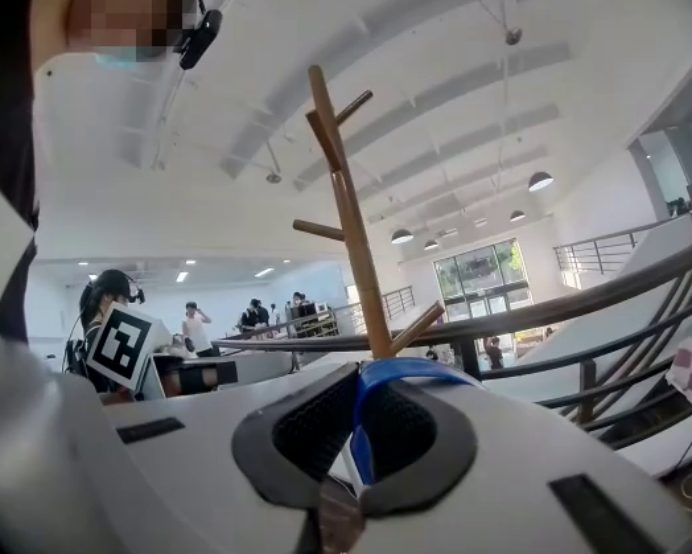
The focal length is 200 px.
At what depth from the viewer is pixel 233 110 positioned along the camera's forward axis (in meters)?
1.822

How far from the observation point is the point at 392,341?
26.0cm

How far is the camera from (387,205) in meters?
5.126

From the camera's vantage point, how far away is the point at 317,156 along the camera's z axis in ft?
10.286

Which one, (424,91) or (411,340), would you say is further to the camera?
(424,91)

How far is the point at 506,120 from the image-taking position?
7.786 feet

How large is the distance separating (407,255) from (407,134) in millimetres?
4525

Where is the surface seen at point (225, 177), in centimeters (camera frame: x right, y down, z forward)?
(-203.2, -160.7, 283.7)

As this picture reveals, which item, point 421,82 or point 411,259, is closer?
point 421,82

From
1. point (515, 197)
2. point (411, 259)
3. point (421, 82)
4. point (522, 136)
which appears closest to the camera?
point (421, 82)

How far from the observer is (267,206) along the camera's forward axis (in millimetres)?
3581

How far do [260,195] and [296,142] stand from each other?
4.239 ft

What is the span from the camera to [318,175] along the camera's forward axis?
11.696 ft

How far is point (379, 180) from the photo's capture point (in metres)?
4.159

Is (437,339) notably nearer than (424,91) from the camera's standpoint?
Yes

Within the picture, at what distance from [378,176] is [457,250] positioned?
368.6 centimetres

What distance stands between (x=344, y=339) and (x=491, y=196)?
239.80 inches

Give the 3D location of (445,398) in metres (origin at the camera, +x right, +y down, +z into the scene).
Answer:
(0.037, 0.047, 0.064)

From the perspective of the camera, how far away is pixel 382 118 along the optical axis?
2599mm

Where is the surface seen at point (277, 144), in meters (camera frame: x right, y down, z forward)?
(-1.054, -1.965, 2.585)

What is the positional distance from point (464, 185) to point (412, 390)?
18.313ft

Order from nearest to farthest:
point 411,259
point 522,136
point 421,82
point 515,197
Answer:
point 421,82
point 522,136
point 515,197
point 411,259

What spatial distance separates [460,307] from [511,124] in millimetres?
5456
